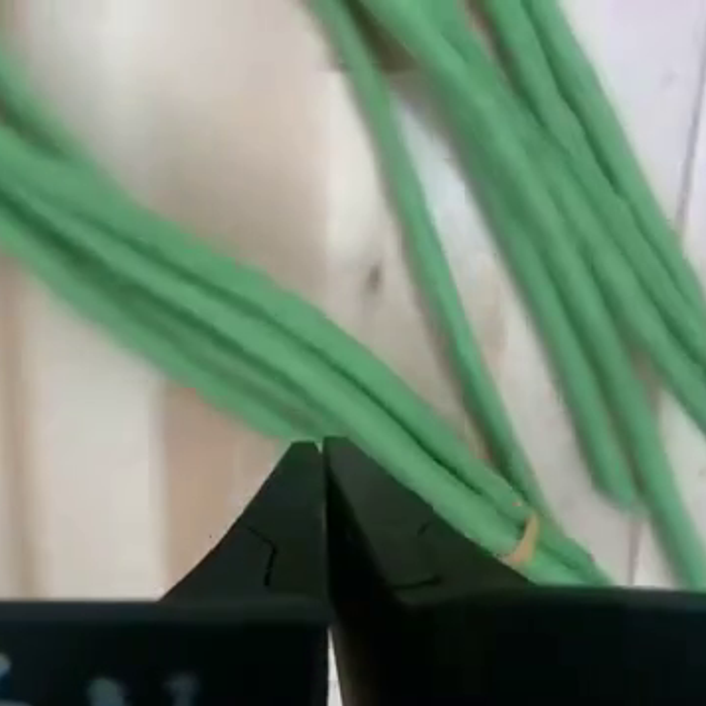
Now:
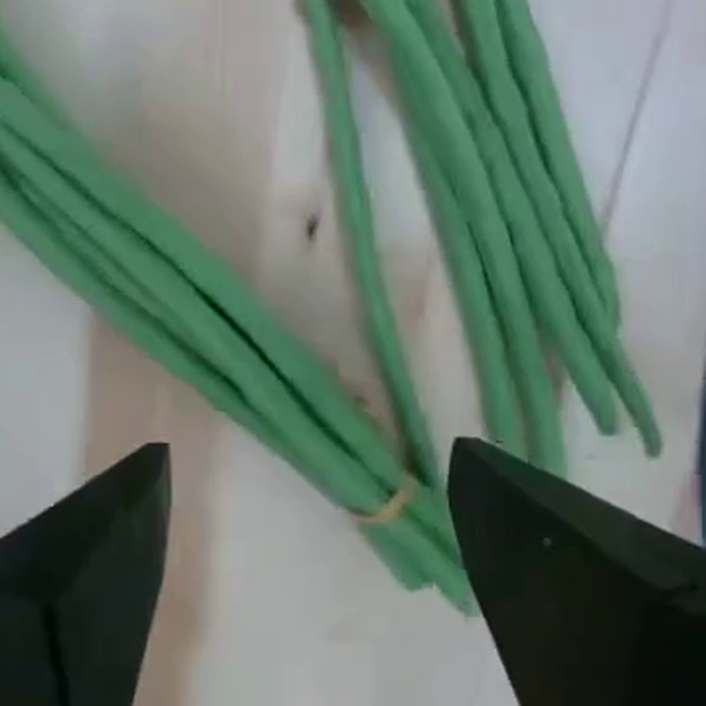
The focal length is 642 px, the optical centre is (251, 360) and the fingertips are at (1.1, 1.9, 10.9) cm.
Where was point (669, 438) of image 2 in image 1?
out of view
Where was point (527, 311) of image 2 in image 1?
[611, 329]
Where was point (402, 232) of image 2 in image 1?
[470, 267]
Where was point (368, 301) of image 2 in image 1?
[454, 343]
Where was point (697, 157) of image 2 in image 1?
out of view
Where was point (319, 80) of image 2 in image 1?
[366, 130]
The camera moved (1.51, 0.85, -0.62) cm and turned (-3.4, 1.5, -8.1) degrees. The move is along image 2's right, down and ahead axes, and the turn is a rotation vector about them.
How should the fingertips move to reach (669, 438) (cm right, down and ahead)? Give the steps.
Same point in image 1: out of view, so can't triangulate
Depth ≈ 18.4 cm
Right of the camera = (x − centre x) × depth / focal length = (669 − 251) × 18.4 / 642 = 12.0 cm
Down from the camera = (y − centre y) × depth / focal length = (438 − 360) × 18.4 / 642 = 2.2 cm
Offset = (right, down, depth) − fingertips = (12.0, 2.2, 18.4) − (1.1, 1.9, 10.9) = (10.9, 0.3, 7.5) cm
Would the fingertips close on that exact spot? no
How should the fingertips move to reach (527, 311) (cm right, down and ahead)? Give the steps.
Same point in image 1: (611, 329)
Lens distortion: small
Corrected for the turn = (611, 329) rotated by (3.4, -1.5, 8.1) degrees = (593, 341)
Parallax in x = 593 − 527 = 66 px
Pixels from centre = 593 − 251 = 342 px
Depth = (focal length × move right − pixels from centre × move ahead) / parallax = (642 × 1.51 − 342 × (-0.62)) / 66 = (969.42 − (-212.04)) / 66 = 1181.46 / 66 = 17.9 cm
Right of the camera = (x − centre x) × depth / focal length = (527 − 251) × 17.9 / 642 = 7.7 cm
Down from the camera = (y − centre y) × depth / focal length = (311 − 360) × 17.9 / 642 = -1.4 cm
Offset = (right, down, depth) − fingertips = (7.7, -1.4, 17.9) − (1.1, 1.9, 10.9) = (6.6, -3.3, 7.0) cm
Would the fingertips close on that exact spot? no
